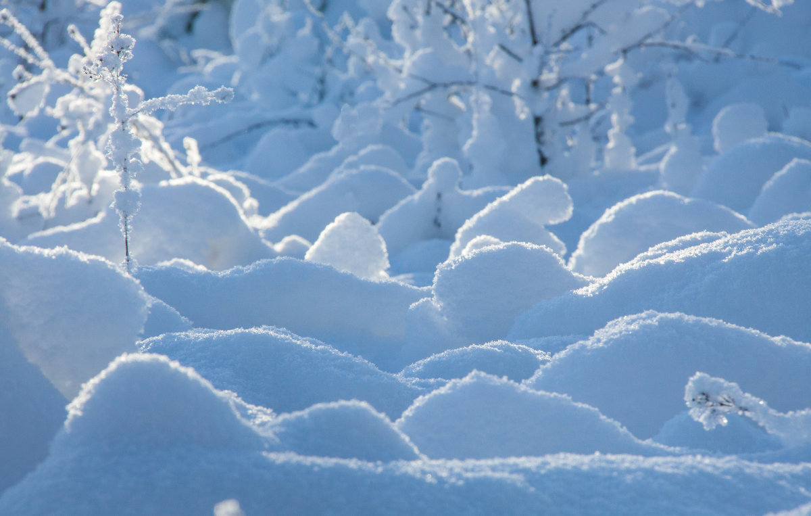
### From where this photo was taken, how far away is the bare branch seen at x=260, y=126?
334.1 centimeters

